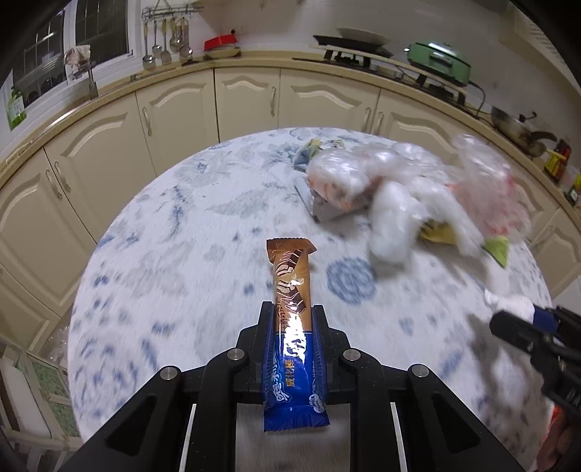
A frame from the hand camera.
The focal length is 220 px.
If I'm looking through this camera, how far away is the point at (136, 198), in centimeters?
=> ~20.5 centimeters
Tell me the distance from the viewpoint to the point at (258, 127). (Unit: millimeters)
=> ~945 millimeters
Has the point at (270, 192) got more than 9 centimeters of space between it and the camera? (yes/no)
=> Yes
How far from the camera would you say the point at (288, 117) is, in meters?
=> ~0.835 meters
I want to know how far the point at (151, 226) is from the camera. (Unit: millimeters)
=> ~182 millimeters
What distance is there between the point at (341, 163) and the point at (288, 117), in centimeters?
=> ~83.3 centimeters
